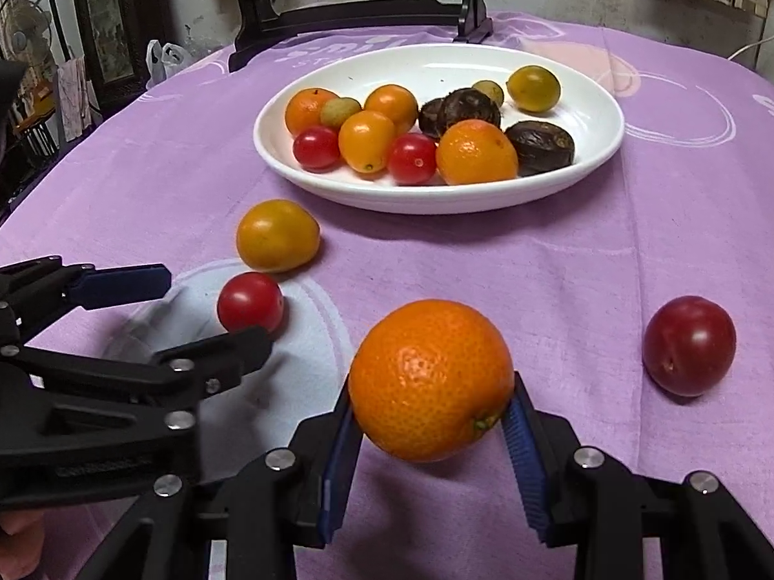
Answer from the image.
Where, right or left, would the plate at pixel <587, 110> be in a top-bottom flipped copy of the picture?
[A] left
[B] right
Answer:
B
Which direction, right or left in the image, do you nudge the orange at pixel <432, 373> to move it farther from the red tomato at pixel <691, 338>?
[A] left
[B] right
Answer:
A
Quick one: tapping the orange at pixel <432, 373> to move it nearer the red tomato at pixel <691, 338>. right or left side, as seen in the image?
[A] left
[B] right
Answer:
A
If the true camera distance of the red tomato at pixel <691, 338> were mistakenly recorded as the distance of the yellow-orange tomato at pixel <368, 134>, would the recorded value for the yellow-orange tomato at pixel <368, 134> be too low or too high?
[A] too low
[B] too high
Answer:
A
